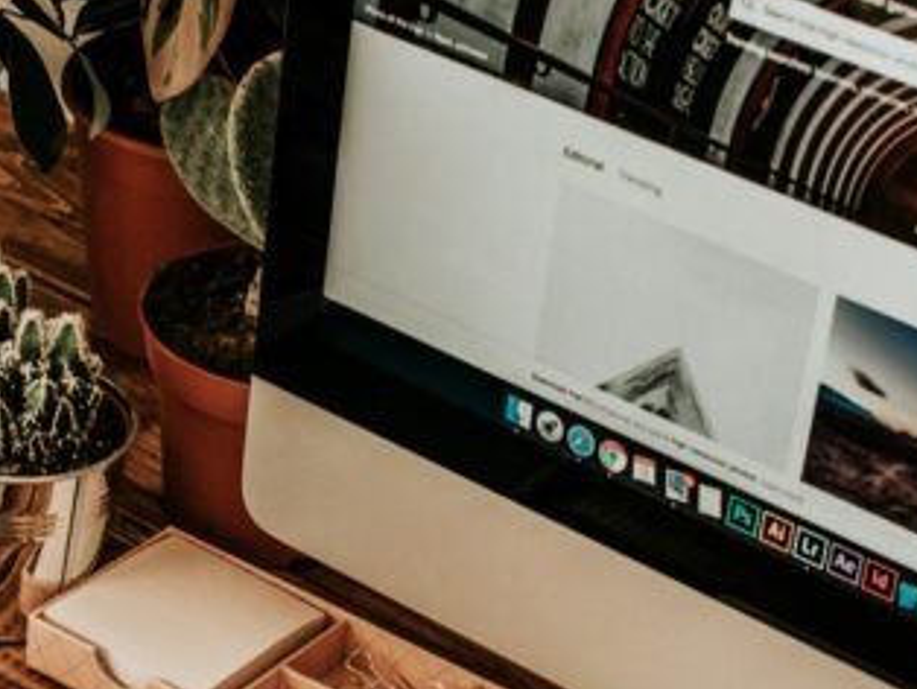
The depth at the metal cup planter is 1.38 m.
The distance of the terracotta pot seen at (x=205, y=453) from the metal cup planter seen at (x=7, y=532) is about 0.09 m.
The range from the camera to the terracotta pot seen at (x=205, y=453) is 1.44 m.
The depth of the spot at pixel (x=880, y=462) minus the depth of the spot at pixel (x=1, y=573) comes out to -0.19 m.
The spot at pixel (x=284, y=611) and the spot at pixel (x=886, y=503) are 0.28 m apart.
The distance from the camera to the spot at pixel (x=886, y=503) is 1.20 m.
